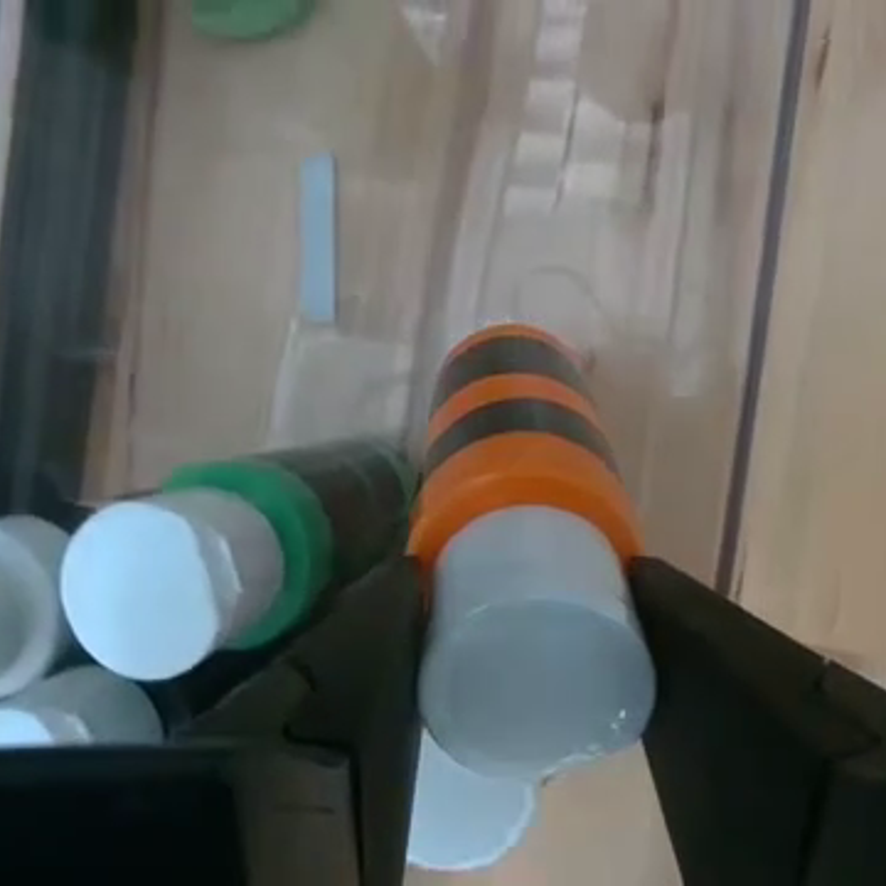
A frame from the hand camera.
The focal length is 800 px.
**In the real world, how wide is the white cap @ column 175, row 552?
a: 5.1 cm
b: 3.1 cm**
b

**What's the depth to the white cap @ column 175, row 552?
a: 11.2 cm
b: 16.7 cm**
a

